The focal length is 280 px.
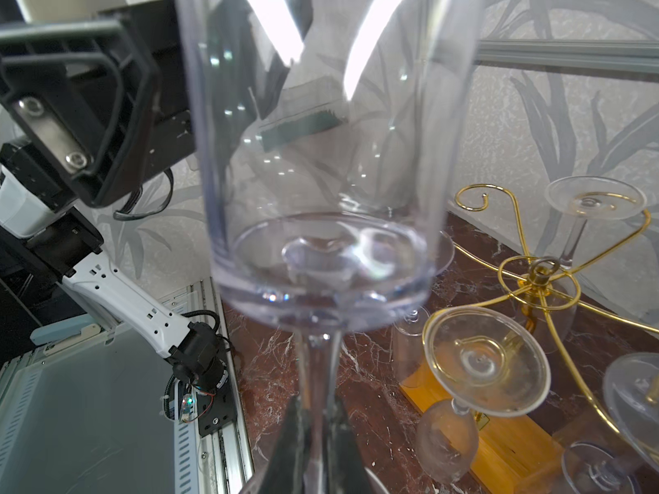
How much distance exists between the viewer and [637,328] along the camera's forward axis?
1.761 ft

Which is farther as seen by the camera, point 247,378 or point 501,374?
point 247,378

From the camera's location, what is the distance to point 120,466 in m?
0.478

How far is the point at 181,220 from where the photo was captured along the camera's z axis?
0.699 m

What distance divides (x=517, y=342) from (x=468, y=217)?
0.718m

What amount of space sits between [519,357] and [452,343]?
38 mm

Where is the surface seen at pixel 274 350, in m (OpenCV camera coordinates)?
(-0.123, 0.215, 0.605)

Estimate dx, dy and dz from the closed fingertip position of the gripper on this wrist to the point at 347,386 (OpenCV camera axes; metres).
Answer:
(0.040, 0.197, 0.433)

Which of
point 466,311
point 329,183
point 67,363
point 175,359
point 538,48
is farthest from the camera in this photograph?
point 67,363

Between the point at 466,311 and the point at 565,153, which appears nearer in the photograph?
the point at 466,311

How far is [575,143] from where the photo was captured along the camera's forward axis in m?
0.559

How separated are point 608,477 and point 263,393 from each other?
48.0 centimetres

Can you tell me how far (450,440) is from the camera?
0.258 meters

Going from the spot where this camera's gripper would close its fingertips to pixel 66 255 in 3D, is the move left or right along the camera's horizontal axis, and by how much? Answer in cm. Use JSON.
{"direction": "left", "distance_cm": 37.3}

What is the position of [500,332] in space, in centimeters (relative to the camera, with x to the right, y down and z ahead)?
(11.6, 5.5, 19.8)

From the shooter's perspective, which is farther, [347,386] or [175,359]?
[347,386]

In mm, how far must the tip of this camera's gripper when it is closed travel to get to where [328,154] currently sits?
80

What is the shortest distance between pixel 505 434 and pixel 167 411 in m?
0.600

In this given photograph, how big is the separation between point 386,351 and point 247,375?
29.2 cm

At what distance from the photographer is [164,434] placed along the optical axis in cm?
50.7

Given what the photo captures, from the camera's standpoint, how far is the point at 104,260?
416 mm

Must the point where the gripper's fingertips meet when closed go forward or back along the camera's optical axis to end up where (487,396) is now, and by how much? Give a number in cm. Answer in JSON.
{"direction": "forward", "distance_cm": 7.9}

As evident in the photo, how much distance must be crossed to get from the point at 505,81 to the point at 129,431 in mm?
1029

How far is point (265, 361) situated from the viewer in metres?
0.590

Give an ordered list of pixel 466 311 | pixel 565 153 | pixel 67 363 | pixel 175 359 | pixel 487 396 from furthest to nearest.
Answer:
1. pixel 67 363
2. pixel 565 153
3. pixel 175 359
4. pixel 466 311
5. pixel 487 396

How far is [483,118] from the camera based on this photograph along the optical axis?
0.701 meters

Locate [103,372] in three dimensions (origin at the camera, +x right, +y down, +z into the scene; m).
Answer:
(-0.539, 0.280, 0.625)
